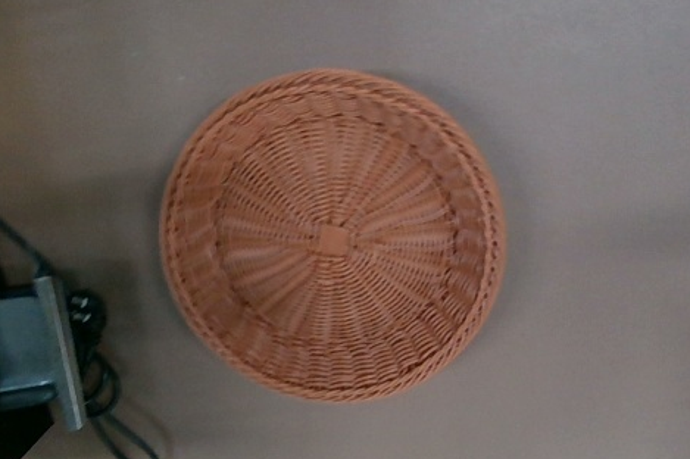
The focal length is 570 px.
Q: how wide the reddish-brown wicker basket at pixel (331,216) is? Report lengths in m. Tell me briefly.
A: The breadth of the reddish-brown wicker basket at pixel (331,216) is about 0.289m.
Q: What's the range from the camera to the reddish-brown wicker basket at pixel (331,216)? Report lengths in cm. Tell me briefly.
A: The reddish-brown wicker basket at pixel (331,216) appears at a camera distance of 51.1cm.
